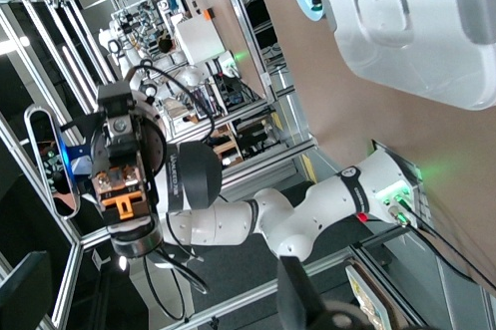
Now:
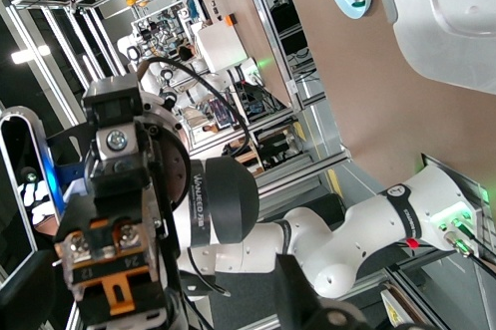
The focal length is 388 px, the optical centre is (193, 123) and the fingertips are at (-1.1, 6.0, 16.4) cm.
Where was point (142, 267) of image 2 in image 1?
[137, 192]
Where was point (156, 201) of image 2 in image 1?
[143, 167]
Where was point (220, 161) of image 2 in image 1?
[191, 144]
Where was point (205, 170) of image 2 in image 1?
[179, 151]
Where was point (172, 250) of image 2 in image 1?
[153, 198]
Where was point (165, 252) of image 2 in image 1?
[149, 197]
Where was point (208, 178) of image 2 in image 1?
[181, 158]
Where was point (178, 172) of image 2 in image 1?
[157, 149]
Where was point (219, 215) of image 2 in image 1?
[190, 186]
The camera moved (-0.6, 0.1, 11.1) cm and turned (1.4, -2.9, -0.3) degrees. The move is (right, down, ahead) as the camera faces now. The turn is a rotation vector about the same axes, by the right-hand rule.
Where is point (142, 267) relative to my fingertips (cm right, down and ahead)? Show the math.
In image 1: (137, 192)
Lens distortion: small
Without the rotation = (137, 192) rotated by (-1.4, 2.9, 0.3) degrees = (156, 201)
Disparity in y = 201 − 267 = -66 px
Pixels from centre = 201 − 123 = 78 px
Depth = (focal length × move down − pixels from centre × move ahead) / disparity = (388 × 0.1 − 78 × 11.1) / (-66) = (38.8 − 865.8) / (-66) = -827 / (-66) = 12.5 cm
Right of the camera = (x − centre x) × depth / focal length = (142 − 193) × 12.5 / 388 = -1.6 cm
Down from the camera = (y − centre y) × depth / focal length = (267 − 123) × 12.5 / 388 = 4.6 cm
Offset = (right, down, depth) − fingertips = (-1.6, 4.6, 12.5) − (-1.1, 6.0, 16.4) = (-0.5, -1.4, -3.9) cm
Is that point where the fingertips would close? maybe
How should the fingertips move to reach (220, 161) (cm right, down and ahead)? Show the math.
In image 1: (191, 144)
Lens distortion: small
Without the rotation = (191, 144) rotated by (-1.4, 2.9, 0.3) degrees = (211, 154)
Disparity in x = 211 − 220 = -9 px, too small to triangulate
Depth ≈ 42.5 cm
Right of the camera = (x − centre x) × depth / focal length = (220 − 193) × 42.5 / 388 = 3.0 cm
Down from the camera = (y − centre y) × depth / focal length = (161 − 123) × 42.5 / 388 = 4.2 cm
Offset = (right, down, depth) − fingertips = (3.0, 4.2, 42.5) − (-1.1, 6.0, 16.4) = (4.1, -1.8, 26.1) cm
Is that point where the fingertips would close? no
